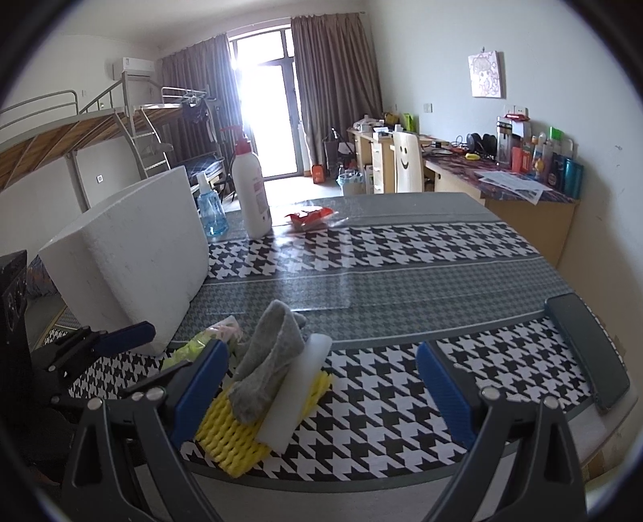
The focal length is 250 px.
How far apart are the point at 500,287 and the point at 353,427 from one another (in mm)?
237

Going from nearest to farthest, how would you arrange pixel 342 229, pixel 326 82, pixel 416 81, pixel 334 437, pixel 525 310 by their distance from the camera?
pixel 334 437
pixel 525 310
pixel 342 229
pixel 416 81
pixel 326 82

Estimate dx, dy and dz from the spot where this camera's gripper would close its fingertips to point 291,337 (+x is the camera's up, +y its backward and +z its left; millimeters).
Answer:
(-4, -23, 20)

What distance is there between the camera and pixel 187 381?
75 millimetres

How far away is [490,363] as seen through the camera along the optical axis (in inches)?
6.77

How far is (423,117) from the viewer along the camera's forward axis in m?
1.833

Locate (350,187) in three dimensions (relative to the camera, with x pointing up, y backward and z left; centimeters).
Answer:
(91.6, -249.9, -30.2)

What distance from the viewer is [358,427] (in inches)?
5.98

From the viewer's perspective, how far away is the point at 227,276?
33.1 centimetres

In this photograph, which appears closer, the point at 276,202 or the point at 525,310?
the point at 525,310

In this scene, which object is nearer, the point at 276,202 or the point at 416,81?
the point at 416,81

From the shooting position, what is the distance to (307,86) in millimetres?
2814

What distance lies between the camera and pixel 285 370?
0.576 ft

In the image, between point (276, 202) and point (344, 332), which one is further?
point (276, 202)

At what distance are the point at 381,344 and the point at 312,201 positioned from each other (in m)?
0.398

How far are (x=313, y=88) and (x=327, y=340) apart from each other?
12.463 ft

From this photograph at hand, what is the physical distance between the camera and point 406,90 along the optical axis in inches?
77.77

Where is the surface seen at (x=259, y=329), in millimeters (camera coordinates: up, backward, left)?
(-41, -171, 46)

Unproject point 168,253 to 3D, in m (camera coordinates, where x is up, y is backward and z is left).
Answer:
(0.022, -0.240, 0.174)

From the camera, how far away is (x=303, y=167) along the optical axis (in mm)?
3667

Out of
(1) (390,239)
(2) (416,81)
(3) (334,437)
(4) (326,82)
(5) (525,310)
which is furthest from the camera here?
(4) (326,82)

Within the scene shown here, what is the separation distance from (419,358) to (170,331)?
0.838 feet

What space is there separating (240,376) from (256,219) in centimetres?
28.4

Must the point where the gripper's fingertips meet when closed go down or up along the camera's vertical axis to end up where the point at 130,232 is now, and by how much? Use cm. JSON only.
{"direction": "up", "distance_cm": 7.6}

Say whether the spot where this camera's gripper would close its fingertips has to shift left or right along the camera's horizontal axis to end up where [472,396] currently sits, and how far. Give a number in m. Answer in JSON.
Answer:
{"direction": "right", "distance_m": 0.050}

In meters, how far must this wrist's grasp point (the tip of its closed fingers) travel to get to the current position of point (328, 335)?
0.102

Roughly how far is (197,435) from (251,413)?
49 mm
